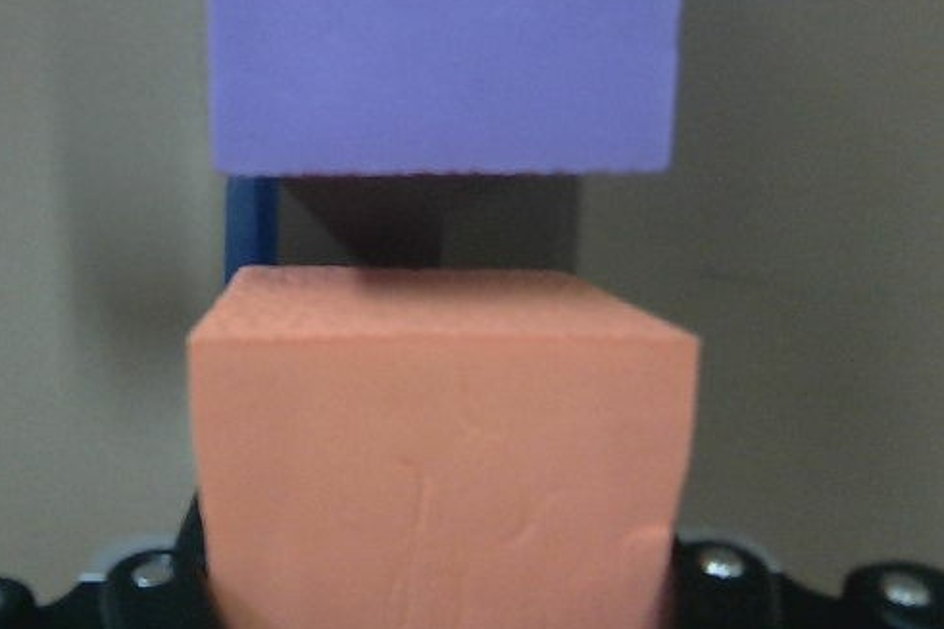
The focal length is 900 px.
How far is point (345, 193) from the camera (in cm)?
17.8
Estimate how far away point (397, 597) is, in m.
0.11
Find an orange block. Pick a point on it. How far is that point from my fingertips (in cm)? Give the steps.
Where the fingertips would meet: at (410, 484), depth ≈ 15.9 cm
Orange block: at (443, 452), depth ≈ 10.8 cm
Forward = object depth - fingertip depth = 10.8 - 15.9 = -5.1 cm
Right of the fingertips ≈ 0.0 cm
Down from the fingertips ≈ -1.6 cm
Total distance = sqrt(forward^2 + right^2 + down^2) = sqrt((-5.1)^2 + 0.0^2 + (-1.6)^2) = 5.3 cm
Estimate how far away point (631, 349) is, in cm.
10.7
